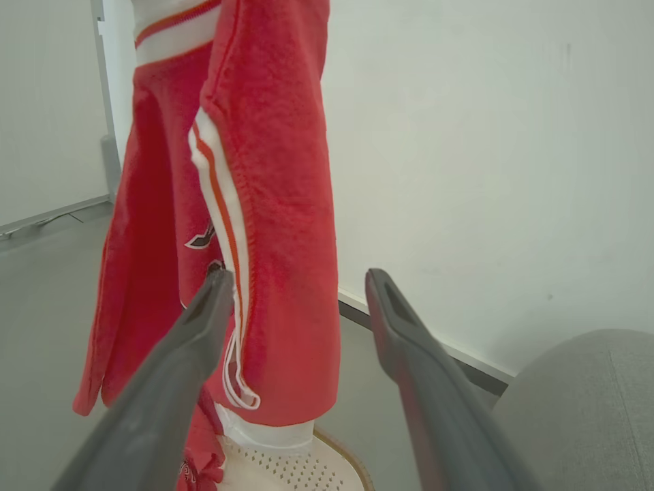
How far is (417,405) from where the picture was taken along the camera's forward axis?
0.224 feet

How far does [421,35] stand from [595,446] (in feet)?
1.83

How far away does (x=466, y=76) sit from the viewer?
50.7 centimetres

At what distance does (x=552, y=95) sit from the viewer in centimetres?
46.7

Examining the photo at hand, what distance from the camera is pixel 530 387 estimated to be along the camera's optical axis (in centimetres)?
44.0

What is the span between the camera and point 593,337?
407mm

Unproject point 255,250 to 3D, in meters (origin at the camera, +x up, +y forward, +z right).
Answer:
(-0.002, 0.152, -0.033)

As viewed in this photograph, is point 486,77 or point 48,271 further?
point 48,271

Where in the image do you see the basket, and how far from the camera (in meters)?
(283,468), 0.446 meters

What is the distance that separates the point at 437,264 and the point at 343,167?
0.841ft

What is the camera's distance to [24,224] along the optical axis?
0.74 m

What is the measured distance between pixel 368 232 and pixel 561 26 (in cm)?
40.9

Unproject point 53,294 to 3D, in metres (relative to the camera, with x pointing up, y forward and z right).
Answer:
(-0.106, 0.688, -0.607)

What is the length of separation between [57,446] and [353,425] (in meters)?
0.47

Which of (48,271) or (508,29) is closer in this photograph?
(508,29)

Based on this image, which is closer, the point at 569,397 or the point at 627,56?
the point at 569,397

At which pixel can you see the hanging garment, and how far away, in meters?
(276, 204), 0.148 meters

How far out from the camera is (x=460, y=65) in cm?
50.7

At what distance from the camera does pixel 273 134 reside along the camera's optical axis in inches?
5.52
